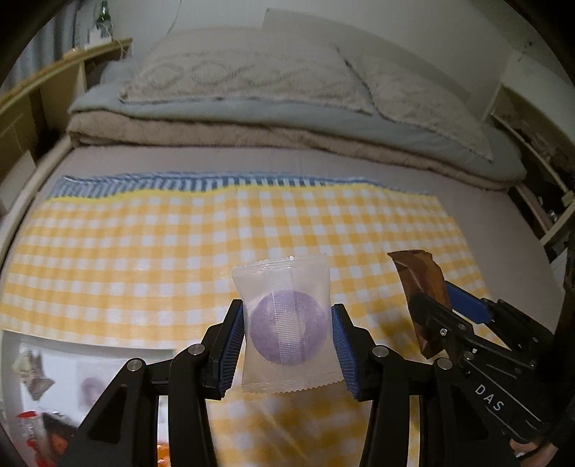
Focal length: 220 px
Q: How much distance lies between pixel [135, 315] and pixel [288, 279], point to point? In centimetres, please. A rough figure will do. Digits only.
A: 18
Q: Which is farther from the spot the photo was taken from, the yellow checked cloth @ [179, 252] or the brown packet @ [420, 287]?
A: yellow checked cloth
Q: How far off is the round purple snack @ [286, 323] from the yellow checked cloth @ [179, 252]? In centimetres, please. A rough figure will do. Digits only.
A: 18
